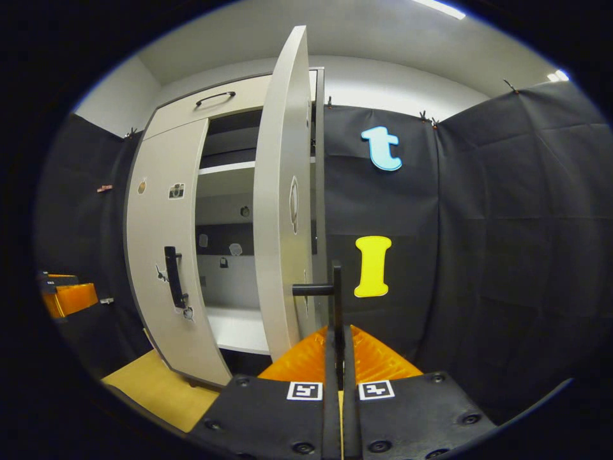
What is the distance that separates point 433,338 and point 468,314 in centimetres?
28.1

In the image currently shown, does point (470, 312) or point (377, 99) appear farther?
point (377, 99)

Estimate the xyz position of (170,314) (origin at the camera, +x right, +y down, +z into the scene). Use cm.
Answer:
(-22.0, 14.4, 24.3)

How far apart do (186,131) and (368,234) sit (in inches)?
27.22

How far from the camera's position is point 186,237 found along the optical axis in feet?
0.792

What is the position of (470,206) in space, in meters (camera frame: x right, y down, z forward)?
(0.627, -0.113, 0.596)

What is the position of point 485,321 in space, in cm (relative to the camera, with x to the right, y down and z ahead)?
(66.1, 39.7, 47.2)

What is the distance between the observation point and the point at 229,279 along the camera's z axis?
612mm

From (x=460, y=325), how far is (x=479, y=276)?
271 millimetres

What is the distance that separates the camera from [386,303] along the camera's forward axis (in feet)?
2.522

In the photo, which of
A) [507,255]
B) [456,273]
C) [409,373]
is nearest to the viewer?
[409,373]

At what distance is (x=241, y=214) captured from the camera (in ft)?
1.992

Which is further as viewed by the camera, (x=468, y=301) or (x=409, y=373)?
(x=468, y=301)

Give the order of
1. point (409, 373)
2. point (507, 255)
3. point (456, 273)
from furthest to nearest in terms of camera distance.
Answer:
1. point (456, 273)
2. point (507, 255)
3. point (409, 373)

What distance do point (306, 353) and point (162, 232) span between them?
10.70 inches

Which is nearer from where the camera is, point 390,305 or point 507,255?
point 507,255

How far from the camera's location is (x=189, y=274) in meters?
0.241

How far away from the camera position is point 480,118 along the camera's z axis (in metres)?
0.454

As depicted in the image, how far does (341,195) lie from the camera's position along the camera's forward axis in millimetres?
742

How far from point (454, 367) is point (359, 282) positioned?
2.285 feet

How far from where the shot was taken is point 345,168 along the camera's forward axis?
29.01 inches

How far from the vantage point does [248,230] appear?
2.001 ft

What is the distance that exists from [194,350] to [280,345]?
0.251m
